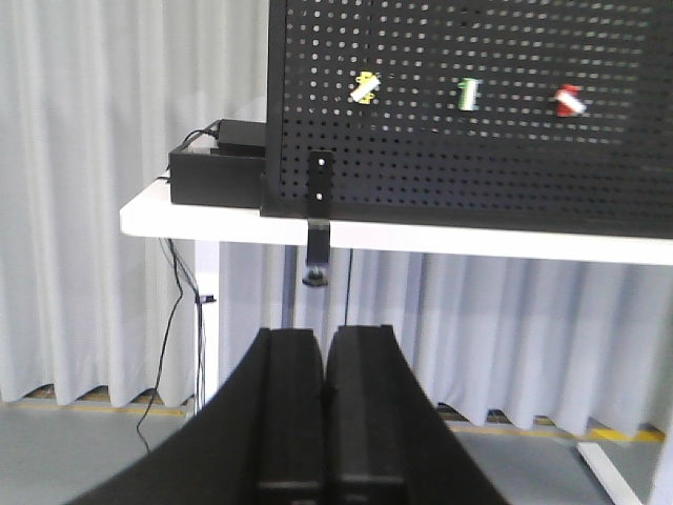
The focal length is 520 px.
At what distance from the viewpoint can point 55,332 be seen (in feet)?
4.898

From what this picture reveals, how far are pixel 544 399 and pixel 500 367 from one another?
0.603 ft

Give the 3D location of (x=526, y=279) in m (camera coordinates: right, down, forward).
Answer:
(0.580, 0.144, 1.506)

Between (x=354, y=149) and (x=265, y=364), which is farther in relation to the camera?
(x=354, y=149)

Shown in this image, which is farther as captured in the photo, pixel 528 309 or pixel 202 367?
pixel 528 309

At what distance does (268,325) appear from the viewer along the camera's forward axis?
4.884 ft

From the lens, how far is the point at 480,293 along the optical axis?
149.7 centimetres

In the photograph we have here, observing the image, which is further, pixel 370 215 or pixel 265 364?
pixel 370 215

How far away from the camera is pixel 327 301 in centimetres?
149.2

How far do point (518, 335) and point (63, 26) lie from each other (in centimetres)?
150.0

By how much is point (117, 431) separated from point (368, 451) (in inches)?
63.90

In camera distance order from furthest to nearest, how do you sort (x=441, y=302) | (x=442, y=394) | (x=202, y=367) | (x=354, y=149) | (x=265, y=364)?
(x=442, y=394), (x=441, y=302), (x=202, y=367), (x=354, y=149), (x=265, y=364)

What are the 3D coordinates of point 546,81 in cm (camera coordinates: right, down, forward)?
(27.8, -18.7, 65.7)

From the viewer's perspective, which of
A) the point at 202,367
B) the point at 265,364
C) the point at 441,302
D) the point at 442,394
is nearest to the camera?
the point at 265,364

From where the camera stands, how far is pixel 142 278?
59.27 inches

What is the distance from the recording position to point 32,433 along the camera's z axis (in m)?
1.455

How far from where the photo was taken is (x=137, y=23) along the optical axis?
131.8 centimetres

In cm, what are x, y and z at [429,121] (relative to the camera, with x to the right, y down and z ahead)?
(13.3, -13.9, 66.5)

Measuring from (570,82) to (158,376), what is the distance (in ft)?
4.431

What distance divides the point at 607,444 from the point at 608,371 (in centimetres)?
22.4

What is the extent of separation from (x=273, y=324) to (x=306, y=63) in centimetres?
97.6

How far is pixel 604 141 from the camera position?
683 mm

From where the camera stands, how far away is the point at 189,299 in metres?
1.511
